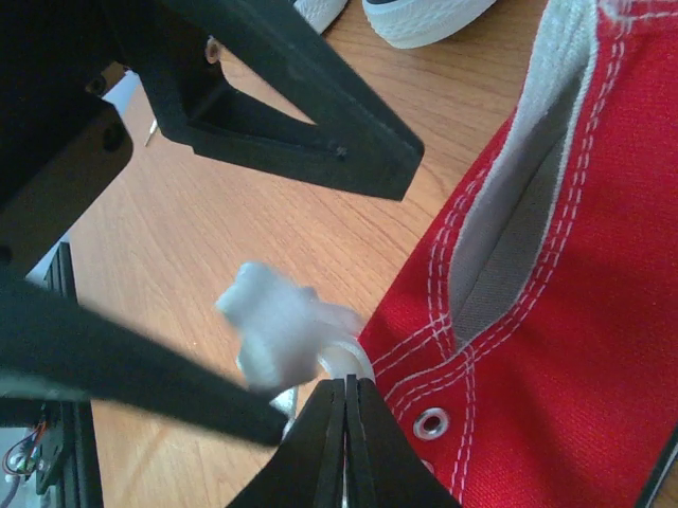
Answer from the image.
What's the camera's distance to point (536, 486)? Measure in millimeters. The camera is 93 millimeters from point (536, 486).
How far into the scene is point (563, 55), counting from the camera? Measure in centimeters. 8.2 centimeters or so.
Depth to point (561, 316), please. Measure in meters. About 0.095 meters from the camera.
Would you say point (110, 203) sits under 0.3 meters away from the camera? No
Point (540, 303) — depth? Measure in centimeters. The depth is 10.0 centimeters.
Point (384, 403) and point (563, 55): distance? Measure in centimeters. It's about 7.6 centimeters.
